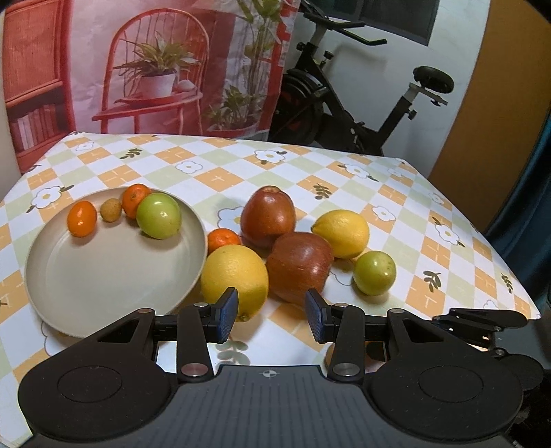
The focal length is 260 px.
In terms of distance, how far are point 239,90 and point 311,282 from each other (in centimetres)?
110.1

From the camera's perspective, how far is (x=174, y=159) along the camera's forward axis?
1.311ft

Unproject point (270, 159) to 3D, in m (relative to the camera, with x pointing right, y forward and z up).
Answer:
(0.001, 0.460, 0.135)

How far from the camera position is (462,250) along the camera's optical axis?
36.1cm

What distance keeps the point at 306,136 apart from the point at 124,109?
3.257ft

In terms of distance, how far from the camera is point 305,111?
1301mm

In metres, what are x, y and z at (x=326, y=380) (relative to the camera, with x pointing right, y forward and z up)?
(0.014, 0.057, -0.037)

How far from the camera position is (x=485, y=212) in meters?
0.698

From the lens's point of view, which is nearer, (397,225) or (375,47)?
(397,225)

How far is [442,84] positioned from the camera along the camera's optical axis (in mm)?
777

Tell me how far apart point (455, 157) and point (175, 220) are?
921mm

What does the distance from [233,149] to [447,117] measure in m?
1.294

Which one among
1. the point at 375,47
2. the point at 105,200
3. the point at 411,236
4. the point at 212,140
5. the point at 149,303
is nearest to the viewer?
the point at 149,303

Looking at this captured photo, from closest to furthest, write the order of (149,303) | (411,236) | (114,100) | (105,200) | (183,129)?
(149,303)
(105,200)
(411,236)
(114,100)
(183,129)

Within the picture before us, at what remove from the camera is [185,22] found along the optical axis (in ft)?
2.053

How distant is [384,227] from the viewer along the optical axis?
0.363 metres

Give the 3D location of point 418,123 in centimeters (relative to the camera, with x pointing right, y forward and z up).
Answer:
(83.9, 118.8, 62.4)

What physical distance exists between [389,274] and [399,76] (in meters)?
1.413

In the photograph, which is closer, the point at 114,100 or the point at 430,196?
the point at 430,196

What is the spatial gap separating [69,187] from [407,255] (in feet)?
1.645

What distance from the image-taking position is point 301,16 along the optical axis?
1.021m

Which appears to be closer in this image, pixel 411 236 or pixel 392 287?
pixel 392 287

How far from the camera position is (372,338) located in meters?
0.096
